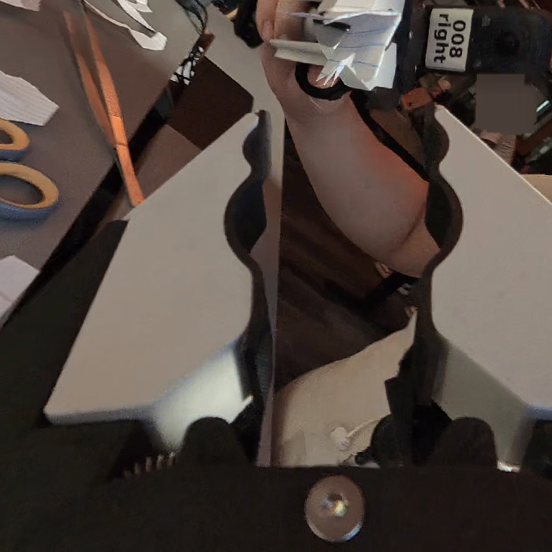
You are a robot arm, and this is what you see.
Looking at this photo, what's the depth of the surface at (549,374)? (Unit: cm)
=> The depth is 6.6 centimeters.
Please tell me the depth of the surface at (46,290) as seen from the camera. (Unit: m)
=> Its depth is about 0.089 meters.
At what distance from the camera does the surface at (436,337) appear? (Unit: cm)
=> Its depth is about 7.3 centimeters.
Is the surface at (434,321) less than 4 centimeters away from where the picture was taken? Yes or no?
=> No.
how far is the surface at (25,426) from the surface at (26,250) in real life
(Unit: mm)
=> Close to 277 millimeters.
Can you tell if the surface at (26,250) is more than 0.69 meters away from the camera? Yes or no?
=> No.
